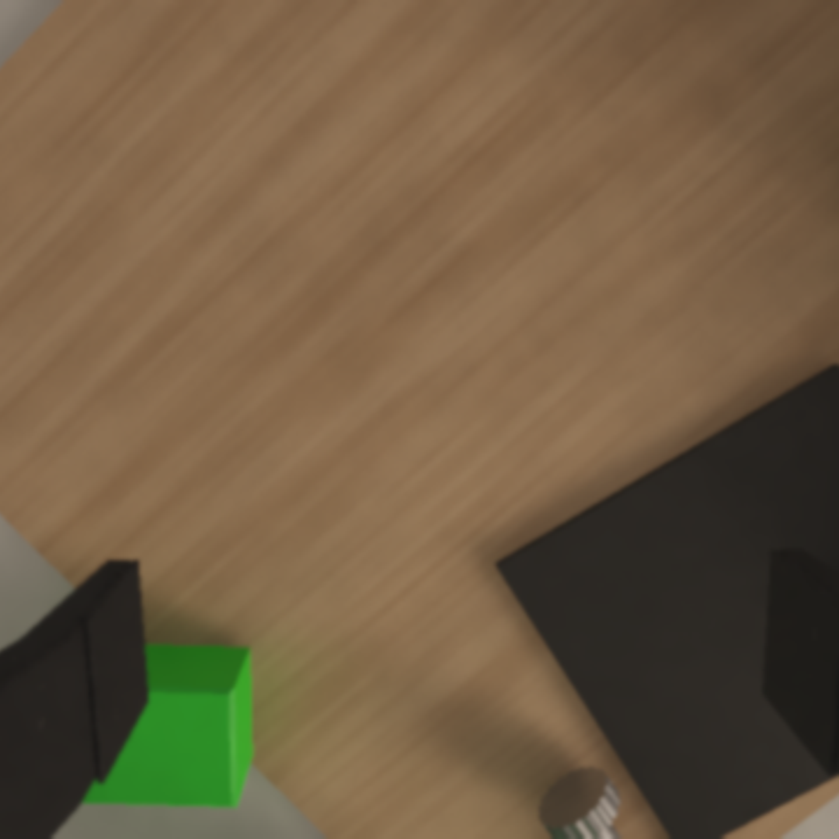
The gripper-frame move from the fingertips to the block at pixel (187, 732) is 5.5 centimetres to the left, 4.9 centimetres down and 5.4 centimetres forward.
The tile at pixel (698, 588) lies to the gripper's right.
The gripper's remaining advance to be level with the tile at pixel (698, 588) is 7.3 centimetres.
